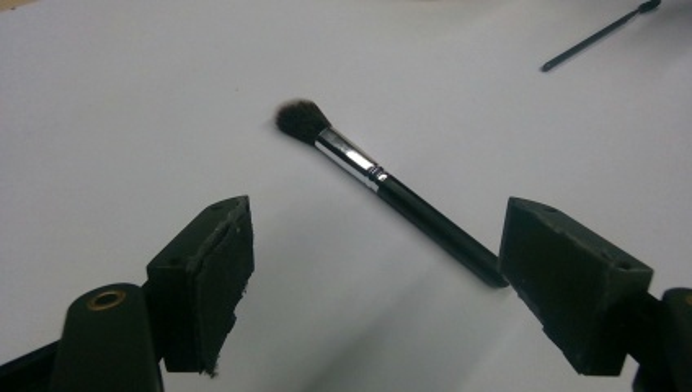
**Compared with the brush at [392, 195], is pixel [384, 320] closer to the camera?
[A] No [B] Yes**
B

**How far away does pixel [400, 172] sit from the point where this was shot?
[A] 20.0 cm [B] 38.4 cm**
A

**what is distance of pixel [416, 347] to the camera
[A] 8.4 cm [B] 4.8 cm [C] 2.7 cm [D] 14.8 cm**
D

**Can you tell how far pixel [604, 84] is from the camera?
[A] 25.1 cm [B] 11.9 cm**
A

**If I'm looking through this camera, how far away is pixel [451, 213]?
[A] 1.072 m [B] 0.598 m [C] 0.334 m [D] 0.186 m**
D

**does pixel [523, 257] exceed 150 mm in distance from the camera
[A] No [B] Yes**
A

